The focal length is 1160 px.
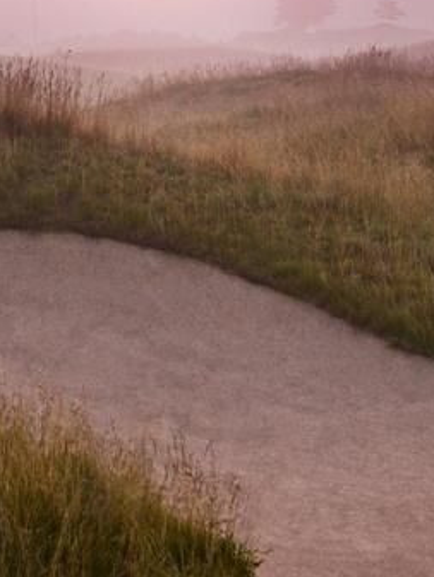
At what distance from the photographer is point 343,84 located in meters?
34.7

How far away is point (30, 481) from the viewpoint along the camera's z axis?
7401 mm

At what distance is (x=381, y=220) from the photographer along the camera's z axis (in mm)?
16937

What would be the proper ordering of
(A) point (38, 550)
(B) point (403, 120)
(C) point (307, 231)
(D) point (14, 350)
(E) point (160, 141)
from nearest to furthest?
(A) point (38, 550) → (D) point (14, 350) → (C) point (307, 231) → (E) point (160, 141) → (B) point (403, 120)

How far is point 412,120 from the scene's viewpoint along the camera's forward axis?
24.8 m

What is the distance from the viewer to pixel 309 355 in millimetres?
13574

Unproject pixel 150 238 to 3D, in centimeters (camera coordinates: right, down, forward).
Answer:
(-90, -68, 1570)

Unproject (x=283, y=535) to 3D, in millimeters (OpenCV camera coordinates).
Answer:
(513, 1887, 9117)

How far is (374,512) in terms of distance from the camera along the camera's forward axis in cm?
972

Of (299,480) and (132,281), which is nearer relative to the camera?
(299,480)

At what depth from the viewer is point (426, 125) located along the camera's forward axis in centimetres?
2405

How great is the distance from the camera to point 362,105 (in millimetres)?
30144

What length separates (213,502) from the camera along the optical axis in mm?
8180

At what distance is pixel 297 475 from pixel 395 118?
52.0 feet

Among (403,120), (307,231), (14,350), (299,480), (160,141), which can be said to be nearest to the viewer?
(299,480)

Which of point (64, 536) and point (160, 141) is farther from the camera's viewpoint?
point (160, 141)

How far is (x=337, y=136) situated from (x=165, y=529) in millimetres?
18490

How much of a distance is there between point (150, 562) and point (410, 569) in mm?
2510

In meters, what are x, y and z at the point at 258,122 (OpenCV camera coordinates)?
(1.07, -4.34, 30.06)

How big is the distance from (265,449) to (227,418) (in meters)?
0.87

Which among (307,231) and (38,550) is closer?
(38,550)

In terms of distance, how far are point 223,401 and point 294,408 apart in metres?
0.74

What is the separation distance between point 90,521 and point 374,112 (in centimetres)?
2148
